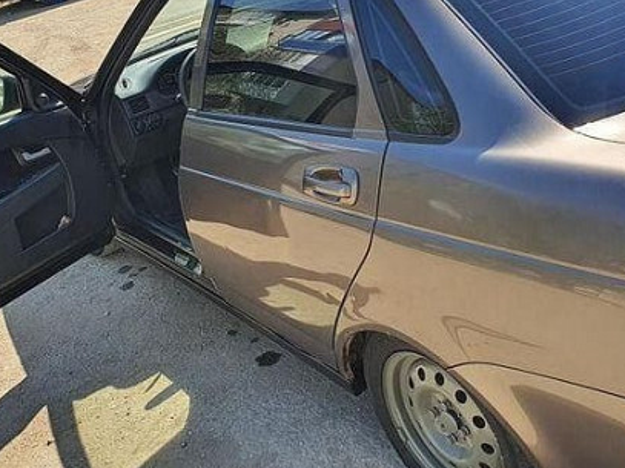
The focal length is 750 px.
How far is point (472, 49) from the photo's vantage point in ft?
5.90

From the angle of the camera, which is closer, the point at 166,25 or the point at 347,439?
the point at 347,439

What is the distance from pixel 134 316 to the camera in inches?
149

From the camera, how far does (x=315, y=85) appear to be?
88.1 inches

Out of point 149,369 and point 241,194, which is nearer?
point 241,194

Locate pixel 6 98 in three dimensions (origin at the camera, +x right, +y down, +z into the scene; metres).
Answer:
(-1.36, -0.60, 3.27)

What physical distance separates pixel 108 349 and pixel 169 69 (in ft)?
4.70

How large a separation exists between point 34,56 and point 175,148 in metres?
6.81

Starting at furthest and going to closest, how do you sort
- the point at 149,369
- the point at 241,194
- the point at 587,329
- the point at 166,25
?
the point at 166,25 → the point at 149,369 → the point at 241,194 → the point at 587,329

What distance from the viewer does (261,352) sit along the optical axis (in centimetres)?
330

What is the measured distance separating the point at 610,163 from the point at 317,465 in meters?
1.58

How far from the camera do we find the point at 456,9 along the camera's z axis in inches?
73.7

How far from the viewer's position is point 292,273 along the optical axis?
239cm

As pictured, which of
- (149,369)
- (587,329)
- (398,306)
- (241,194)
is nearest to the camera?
(587,329)

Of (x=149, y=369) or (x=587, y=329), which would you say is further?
(x=149, y=369)

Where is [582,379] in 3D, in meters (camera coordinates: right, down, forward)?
(0.56, 0.30, 1.60)

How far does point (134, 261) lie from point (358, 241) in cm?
257

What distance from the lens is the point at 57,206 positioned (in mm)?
3291

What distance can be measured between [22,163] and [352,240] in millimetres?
1804

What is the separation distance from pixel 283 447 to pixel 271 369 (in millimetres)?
473

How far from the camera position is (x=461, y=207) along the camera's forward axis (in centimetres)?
173

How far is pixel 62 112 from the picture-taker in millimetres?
3365

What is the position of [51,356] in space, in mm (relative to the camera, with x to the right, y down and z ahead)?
(-1272, 598, 3637)
